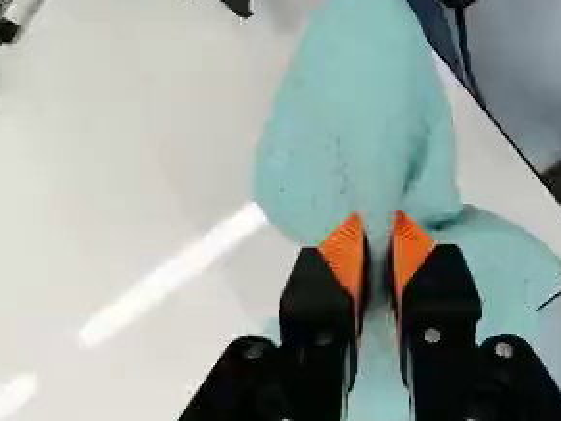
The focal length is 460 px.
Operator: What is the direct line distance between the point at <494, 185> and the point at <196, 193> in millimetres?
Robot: Roughly 270 mm in a straight line.
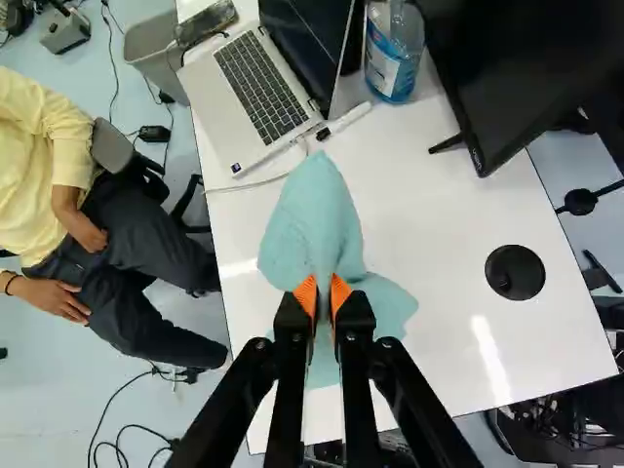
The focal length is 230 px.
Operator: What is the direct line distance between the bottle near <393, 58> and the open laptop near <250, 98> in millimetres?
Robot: Roughly 286 mm in a straight line.
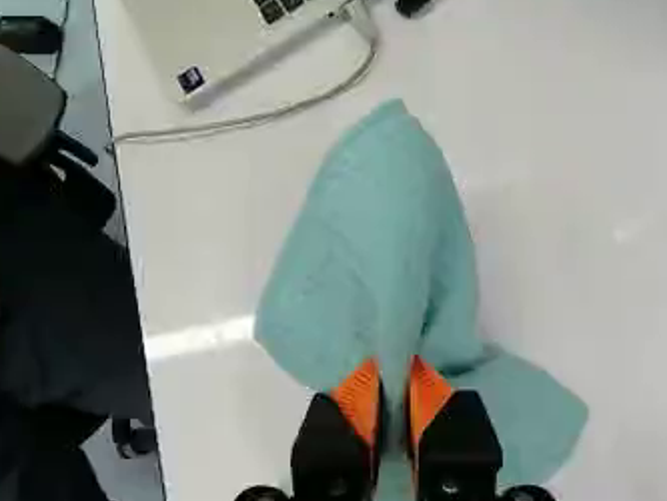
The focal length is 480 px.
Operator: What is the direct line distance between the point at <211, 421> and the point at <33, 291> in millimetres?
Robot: Roughly 373 mm in a straight line.
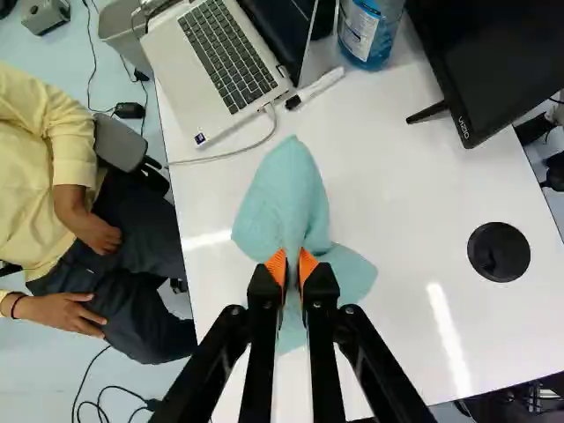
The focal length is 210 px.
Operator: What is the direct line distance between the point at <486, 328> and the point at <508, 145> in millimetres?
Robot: Roughly 282 mm in a straight line.
